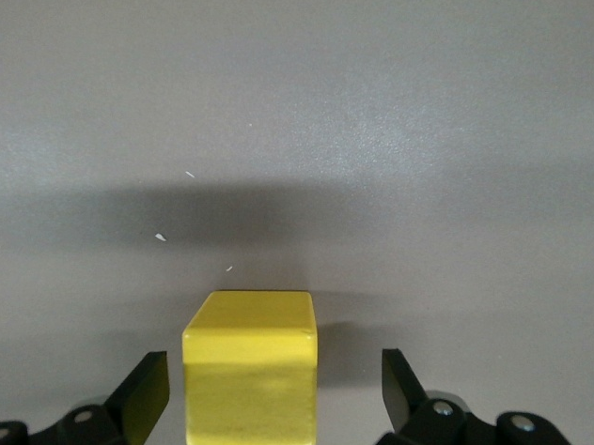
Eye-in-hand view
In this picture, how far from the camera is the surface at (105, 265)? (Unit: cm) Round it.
18cm
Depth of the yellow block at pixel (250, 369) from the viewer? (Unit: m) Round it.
0.13m
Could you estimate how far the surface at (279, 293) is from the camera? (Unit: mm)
175mm
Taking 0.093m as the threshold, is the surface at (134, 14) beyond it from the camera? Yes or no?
yes
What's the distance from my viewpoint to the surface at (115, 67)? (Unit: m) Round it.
0.16m
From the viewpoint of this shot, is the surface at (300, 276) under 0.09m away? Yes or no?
no
